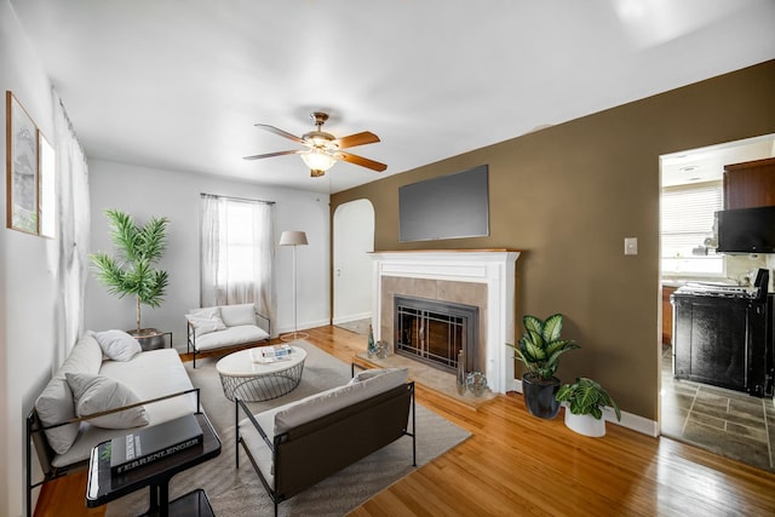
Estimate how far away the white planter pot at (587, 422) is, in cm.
237.7
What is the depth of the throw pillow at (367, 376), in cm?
206.2
